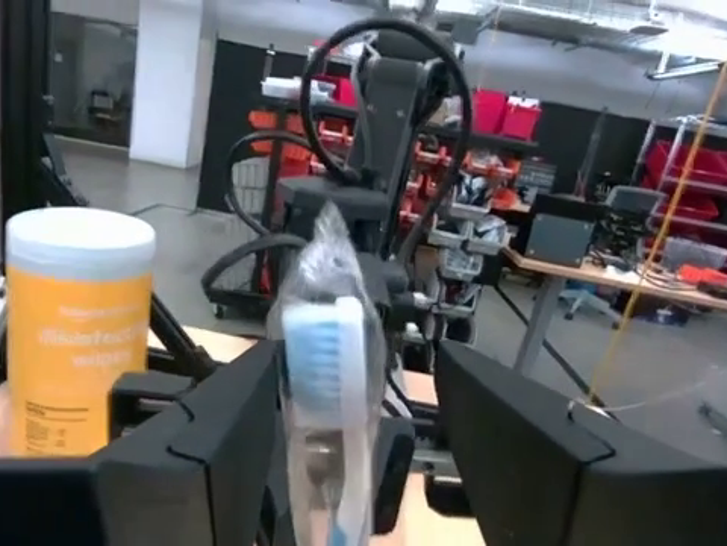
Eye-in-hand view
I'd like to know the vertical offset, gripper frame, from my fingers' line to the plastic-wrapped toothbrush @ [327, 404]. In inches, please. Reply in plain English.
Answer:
0.2 in down in the wrist view.
